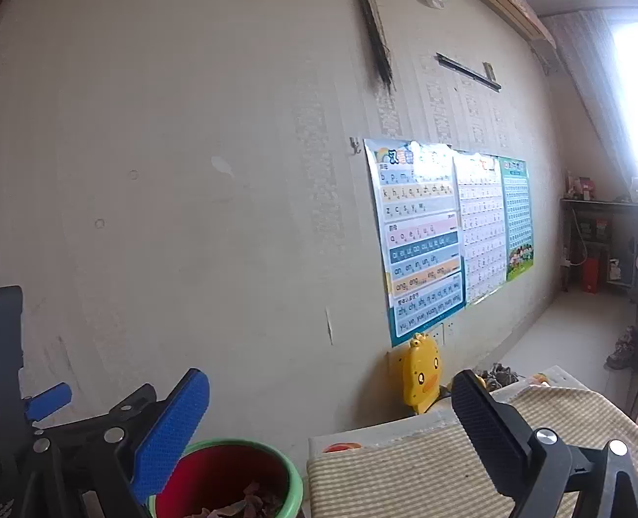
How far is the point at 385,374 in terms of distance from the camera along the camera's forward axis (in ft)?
2.748

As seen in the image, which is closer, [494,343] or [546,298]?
[494,343]

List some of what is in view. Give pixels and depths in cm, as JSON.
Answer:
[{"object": "yellow duck seat", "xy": [419, 370], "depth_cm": 78.7}]

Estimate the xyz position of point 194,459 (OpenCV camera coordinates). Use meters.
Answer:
(-0.222, 0.340, 0.402)

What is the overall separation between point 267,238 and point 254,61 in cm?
42.2

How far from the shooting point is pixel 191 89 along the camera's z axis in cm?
51.6

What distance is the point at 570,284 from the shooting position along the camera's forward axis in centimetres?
182.6

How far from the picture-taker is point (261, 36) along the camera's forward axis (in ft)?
1.891

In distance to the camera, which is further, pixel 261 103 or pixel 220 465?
pixel 261 103

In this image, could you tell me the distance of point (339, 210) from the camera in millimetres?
717

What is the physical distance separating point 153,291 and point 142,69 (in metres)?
0.469

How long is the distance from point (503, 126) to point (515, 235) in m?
0.545

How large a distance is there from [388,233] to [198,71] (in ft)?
2.075

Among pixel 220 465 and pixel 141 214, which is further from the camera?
pixel 141 214

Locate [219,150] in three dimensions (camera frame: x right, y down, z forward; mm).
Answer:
(-201, -224, 562)

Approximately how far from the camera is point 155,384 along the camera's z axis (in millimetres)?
514

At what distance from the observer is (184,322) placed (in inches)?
21.51

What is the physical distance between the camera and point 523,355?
122.9 centimetres
